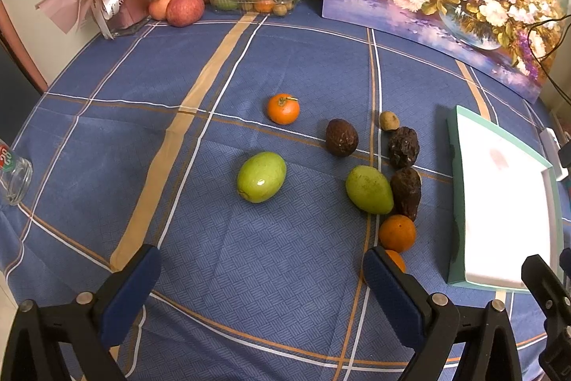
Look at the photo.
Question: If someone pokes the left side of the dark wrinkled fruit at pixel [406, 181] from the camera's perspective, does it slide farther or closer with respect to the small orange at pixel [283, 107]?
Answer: farther

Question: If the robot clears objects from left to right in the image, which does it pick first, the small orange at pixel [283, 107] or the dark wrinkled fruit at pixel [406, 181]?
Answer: the small orange

